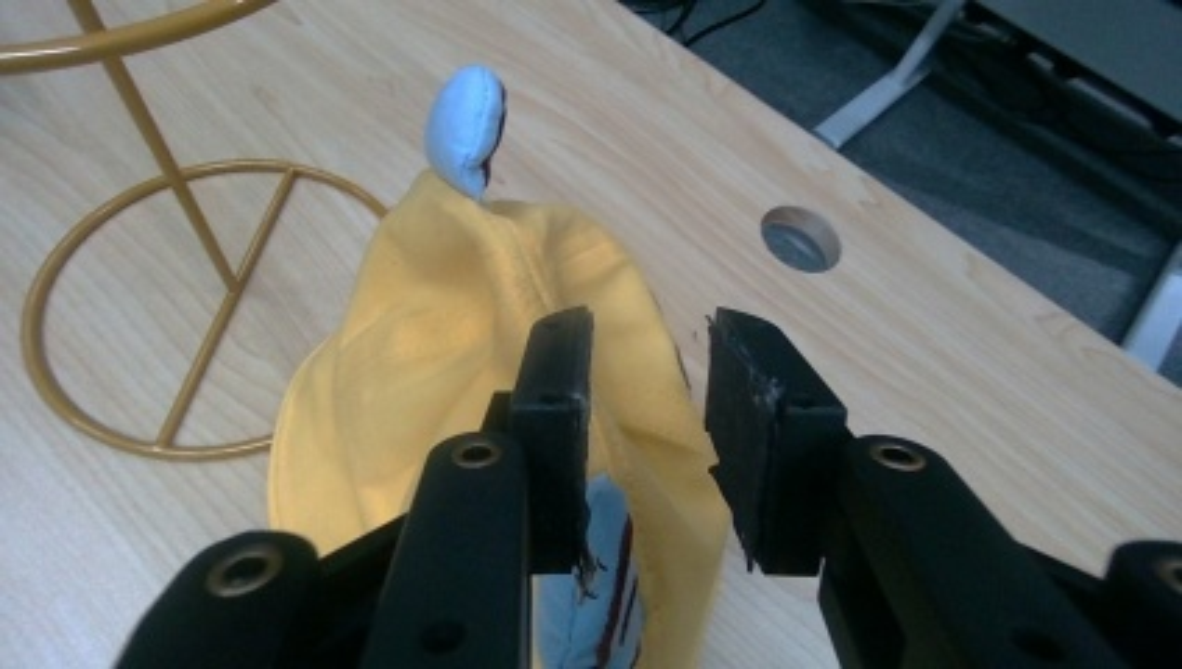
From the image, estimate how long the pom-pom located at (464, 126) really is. Estimated 3.0cm.
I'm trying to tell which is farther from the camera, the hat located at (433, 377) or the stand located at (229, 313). The stand is deeper.
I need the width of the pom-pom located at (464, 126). 1.9cm or so.
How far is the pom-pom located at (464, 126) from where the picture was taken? About 15.0cm from the camera.
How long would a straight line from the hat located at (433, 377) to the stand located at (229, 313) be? Estimated: 14.8cm.
